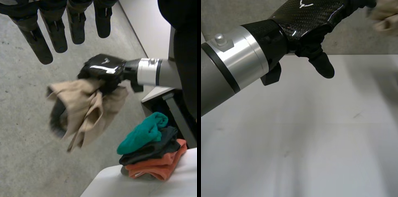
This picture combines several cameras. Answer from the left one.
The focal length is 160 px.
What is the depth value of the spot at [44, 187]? Approx. 68.3 centimetres.
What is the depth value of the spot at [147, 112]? Approx. 177.9 centimetres.
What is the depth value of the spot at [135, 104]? Approx. 163.7 centimetres.
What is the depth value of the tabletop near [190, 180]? Approx. 49.1 centimetres.
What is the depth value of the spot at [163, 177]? Approx. 53.1 centimetres.
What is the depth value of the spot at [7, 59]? Approx. 79.8 centimetres.
